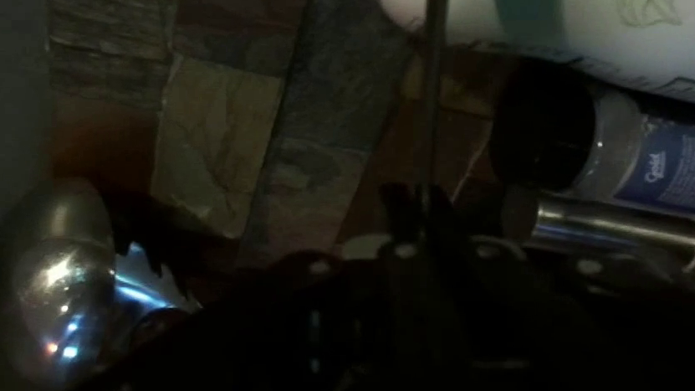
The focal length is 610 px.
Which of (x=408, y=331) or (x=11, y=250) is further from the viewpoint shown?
(x=11, y=250)

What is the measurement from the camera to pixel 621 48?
0.631ft

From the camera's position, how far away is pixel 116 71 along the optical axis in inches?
9.68

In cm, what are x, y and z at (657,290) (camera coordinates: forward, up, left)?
(11.9, -1.7, -5.7)

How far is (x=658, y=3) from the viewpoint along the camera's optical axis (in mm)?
184

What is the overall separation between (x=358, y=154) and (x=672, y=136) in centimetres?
12.5

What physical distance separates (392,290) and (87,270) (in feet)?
0.57

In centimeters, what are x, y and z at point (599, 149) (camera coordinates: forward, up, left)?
(23.3, 1.7, -9.2)

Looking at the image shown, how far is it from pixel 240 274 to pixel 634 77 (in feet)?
0.73

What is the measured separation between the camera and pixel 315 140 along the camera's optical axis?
0.909 feet

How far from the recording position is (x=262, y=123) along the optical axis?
26.8 centimetres

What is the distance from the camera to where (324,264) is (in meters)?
0.12

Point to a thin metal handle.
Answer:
(436, 36)

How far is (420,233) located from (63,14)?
0.564 feet

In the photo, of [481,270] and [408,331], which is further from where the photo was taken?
[481,270]

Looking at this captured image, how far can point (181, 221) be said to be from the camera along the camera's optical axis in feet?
0.99

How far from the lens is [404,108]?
0.27m
